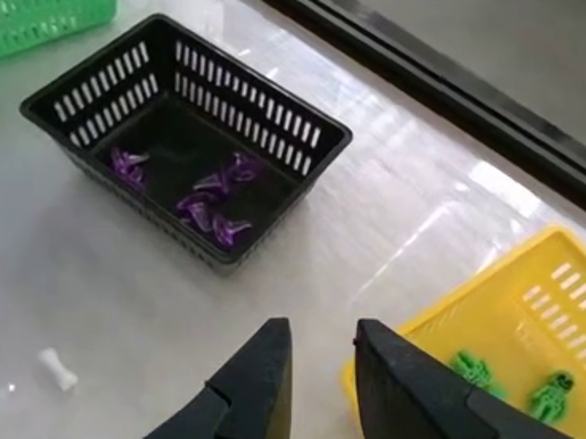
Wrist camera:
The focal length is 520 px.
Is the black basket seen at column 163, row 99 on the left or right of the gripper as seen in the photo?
left
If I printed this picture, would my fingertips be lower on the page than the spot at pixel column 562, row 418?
no
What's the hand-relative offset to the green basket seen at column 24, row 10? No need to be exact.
left by 19 centimetres / up by 9 centimetres / forward by 29 centimetres
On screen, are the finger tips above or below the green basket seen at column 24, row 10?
below
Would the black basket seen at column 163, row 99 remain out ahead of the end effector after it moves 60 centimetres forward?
no
